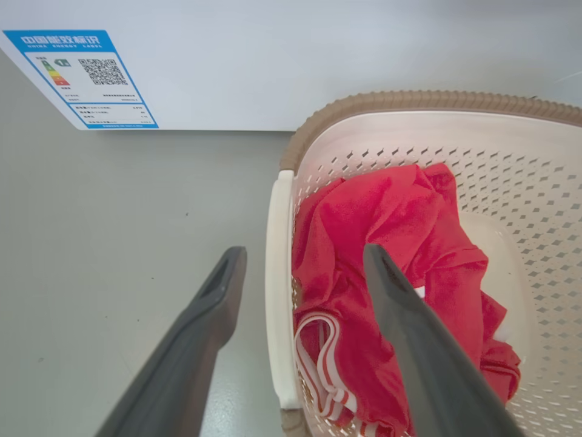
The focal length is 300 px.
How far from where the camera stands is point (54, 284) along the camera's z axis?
0.890 ft

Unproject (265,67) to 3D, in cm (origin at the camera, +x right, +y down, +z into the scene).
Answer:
(-2.0, -11.9, 24.0)

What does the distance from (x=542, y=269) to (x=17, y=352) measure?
49.8cm

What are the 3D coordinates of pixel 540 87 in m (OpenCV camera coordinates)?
(0.226, -0.120, 0.254)

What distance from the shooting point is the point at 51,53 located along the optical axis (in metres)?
0.22

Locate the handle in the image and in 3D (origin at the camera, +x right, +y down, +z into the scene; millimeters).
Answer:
(277, 272), at (-7, 27, 148)

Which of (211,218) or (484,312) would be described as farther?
(211,218)

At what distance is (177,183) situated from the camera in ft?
1.03

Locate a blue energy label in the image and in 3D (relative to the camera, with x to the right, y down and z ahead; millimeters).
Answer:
(81,79), at (-166, -110, 244)

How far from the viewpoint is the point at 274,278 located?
0.481 feet

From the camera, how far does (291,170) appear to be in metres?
0.18

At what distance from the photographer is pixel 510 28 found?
0.666 ft

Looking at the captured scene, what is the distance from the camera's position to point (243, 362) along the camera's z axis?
0.27 metres

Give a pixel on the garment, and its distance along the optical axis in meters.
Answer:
(396,212), 0.236 meters

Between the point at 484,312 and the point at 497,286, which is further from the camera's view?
the point at 497,286

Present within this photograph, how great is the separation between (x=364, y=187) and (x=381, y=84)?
0.09 meters

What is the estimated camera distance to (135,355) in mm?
260

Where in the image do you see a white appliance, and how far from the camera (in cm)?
(347,60), 23.3 cm

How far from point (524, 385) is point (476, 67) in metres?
0.30

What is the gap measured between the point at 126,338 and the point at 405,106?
29.5 centimetres
